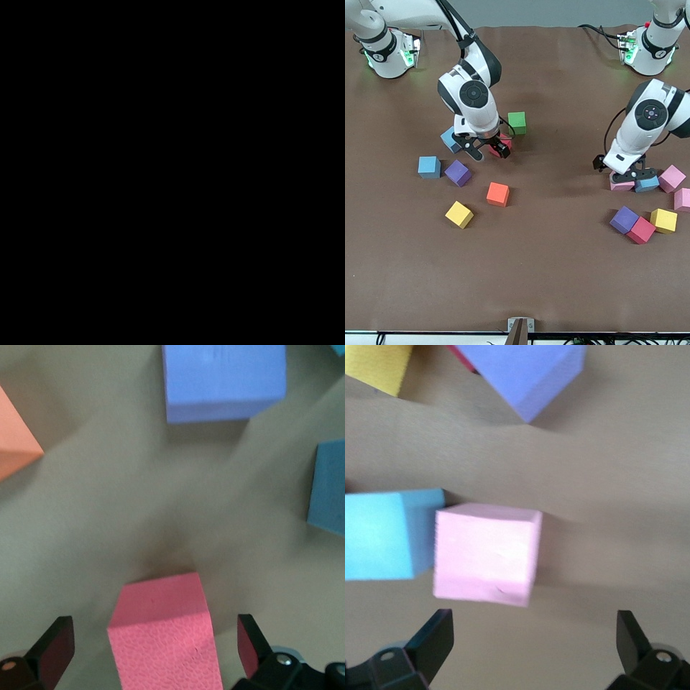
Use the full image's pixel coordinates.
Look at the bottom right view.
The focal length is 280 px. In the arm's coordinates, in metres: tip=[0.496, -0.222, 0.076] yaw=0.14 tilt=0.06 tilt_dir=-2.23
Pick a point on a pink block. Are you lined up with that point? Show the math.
Pink block: at (487, 553)
Going straight down, the gripper lands at: (544, 578)
Error right in the image ≈ -0.032 m
Error up in the image ≈ 0.039 m
Image right, in the arm's axes = (cos(yaw), sin(yaw)) = (cos(0.14), sin(0.14)) = (0.990, 0.140)
Image up, in the arm's axes = (-sin(yaw), cos(yaw)) = (-0.140, 0.990)
Move = error right × image right + error up × image up = -0.032 × (0.990, 0.140) + 0.039 × (-0.140, 0.990) = (-0.037, 0.034) m
Goal = tip + move = (0.496, -0.222) + (-0.037, 0.034) = (0.459, -0.188) m
Length of the move = √((-0.037)² + 0.034²) = 0.050 m
Lined up (within 0.02 m)? 0.050 ≥ 0.02, so no
